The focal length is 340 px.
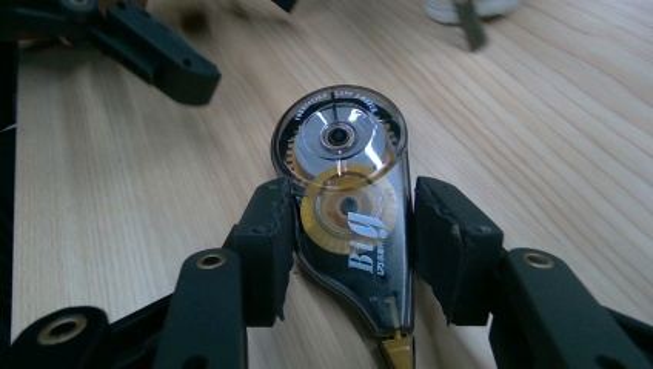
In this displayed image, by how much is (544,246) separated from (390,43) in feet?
0.373

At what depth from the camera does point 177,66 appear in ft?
0.385

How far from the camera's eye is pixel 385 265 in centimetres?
8.3

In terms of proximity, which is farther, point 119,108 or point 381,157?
point 119,108

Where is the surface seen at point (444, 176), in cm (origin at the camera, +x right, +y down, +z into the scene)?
(4.3, -0.3, 12.1)

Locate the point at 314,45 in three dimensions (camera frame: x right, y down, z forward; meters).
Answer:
(-0.006, -0.072, 0.173)

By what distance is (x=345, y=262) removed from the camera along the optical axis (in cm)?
8.5

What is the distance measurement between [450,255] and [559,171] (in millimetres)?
72

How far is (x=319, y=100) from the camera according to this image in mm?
112

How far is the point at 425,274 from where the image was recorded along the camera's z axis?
0.083 metres

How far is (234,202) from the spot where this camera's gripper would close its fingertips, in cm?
4.7

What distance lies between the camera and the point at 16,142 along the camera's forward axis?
171mm

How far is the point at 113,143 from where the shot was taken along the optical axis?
15.8cm

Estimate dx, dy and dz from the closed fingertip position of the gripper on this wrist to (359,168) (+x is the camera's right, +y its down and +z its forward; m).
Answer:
(0.001, -0.011, -0.017)

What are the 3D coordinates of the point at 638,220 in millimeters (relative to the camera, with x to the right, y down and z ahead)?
(96, 11, 102)

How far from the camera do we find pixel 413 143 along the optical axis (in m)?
0.131

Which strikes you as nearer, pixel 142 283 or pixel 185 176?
pixel 142 283

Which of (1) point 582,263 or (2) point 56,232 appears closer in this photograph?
(1) point 582,263

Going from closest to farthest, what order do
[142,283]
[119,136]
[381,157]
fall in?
[381,157] → [142,283] → [119,136]

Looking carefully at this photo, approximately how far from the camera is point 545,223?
0.106m

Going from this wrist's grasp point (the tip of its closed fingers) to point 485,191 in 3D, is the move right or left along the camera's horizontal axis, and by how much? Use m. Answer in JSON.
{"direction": "right", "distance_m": 0.046}

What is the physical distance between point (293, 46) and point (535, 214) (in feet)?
0.445

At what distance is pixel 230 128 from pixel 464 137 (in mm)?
99

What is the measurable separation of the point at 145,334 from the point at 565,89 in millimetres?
161

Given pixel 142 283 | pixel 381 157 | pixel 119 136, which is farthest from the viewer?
pixel 119 136

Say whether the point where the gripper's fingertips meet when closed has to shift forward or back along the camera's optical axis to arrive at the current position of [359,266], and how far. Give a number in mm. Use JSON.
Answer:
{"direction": "back", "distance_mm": 29}

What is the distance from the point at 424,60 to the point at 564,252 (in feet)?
0.322
